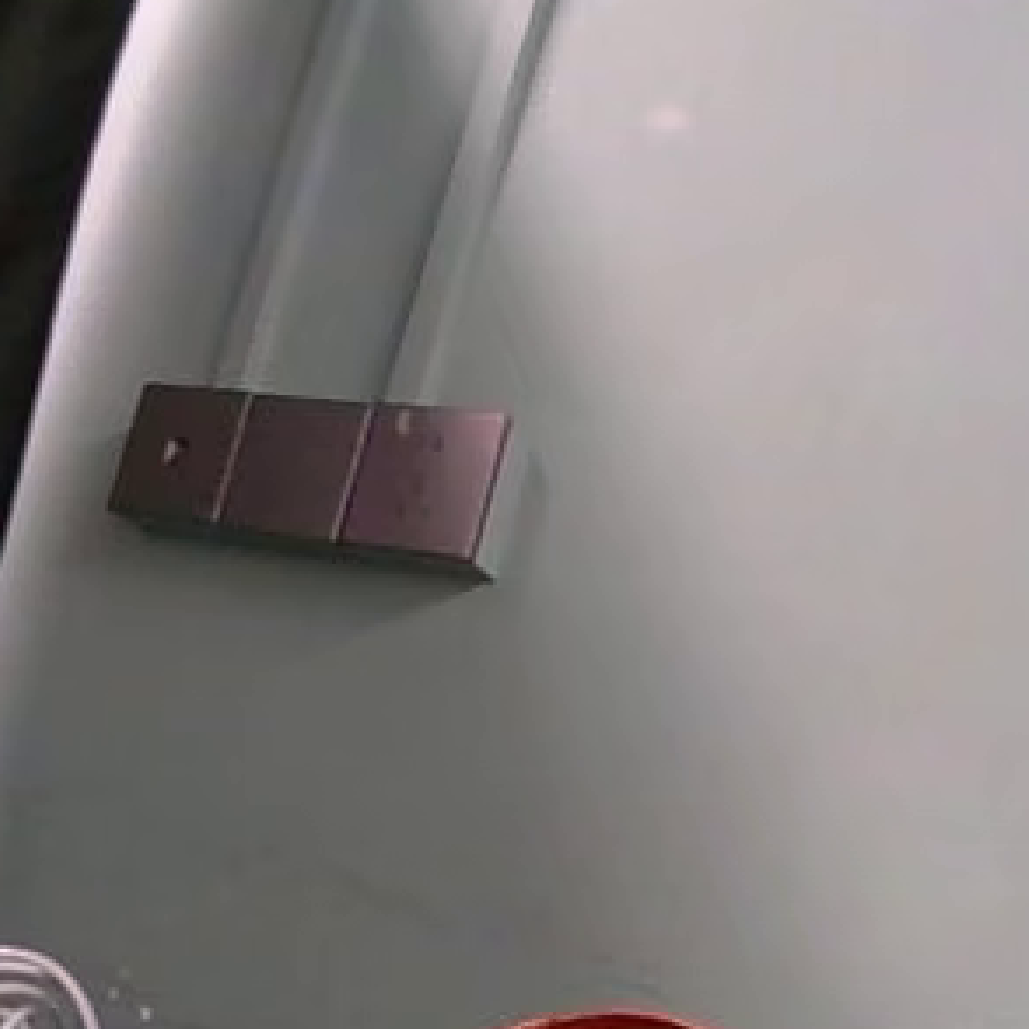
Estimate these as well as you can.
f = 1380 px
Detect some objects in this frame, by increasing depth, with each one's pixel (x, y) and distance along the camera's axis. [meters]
1. dark brown rectangular block: [425, 488]; 0.777 m
2. dark brown rectangular block: [292, 470]; 0.817 m
3. dark brown rectangular block: [180, 449]; 0.854 m

